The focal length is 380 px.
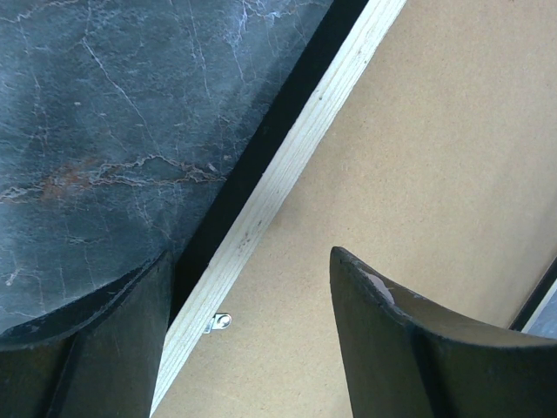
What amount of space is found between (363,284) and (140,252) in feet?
0.280

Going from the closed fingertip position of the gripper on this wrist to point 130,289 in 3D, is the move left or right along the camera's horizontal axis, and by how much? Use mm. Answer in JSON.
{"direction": "left", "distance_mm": 28}

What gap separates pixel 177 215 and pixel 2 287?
6.4cm

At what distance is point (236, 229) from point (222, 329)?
0.175 ft

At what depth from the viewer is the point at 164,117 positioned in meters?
0.130

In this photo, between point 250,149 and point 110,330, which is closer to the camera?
point 110,330

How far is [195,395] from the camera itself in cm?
17.2

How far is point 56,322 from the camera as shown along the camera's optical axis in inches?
2.99

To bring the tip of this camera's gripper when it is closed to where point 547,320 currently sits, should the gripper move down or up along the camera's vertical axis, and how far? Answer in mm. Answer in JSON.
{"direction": "down", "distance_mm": 107}

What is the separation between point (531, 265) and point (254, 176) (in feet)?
0.890

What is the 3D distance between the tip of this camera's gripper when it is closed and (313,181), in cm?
4.3

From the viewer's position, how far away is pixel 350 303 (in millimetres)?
118

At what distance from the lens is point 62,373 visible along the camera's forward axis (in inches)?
2.36

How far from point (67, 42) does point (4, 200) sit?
0.172 feet

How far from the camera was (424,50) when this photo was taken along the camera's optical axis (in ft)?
0.550

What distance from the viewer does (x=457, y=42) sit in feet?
0.579

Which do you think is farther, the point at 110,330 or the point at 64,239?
the point at 64,239

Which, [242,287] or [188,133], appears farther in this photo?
[242,287]

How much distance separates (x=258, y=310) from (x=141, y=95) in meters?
0.105

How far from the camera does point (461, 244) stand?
24.4cm

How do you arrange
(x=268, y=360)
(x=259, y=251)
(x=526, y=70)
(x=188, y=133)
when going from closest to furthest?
(x=188, y=133)
(x=259, y=251)
(x=268, y=360)
(x=526, y=70)

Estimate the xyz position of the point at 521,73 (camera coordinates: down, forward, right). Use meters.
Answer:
(-0.073, 0.211, 0.131)

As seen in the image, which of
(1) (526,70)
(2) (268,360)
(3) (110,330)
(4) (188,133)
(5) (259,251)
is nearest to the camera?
(3) (110,330)

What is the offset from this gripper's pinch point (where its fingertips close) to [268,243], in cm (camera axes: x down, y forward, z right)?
(-0.4, 1.4, 0.7)

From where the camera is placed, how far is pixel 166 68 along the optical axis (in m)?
0.124

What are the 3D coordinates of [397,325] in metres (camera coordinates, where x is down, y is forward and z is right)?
(0.024, 0.080, 0.025)

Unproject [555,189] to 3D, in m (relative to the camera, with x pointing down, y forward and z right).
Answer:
(-0.014, 0.285, 0.201)
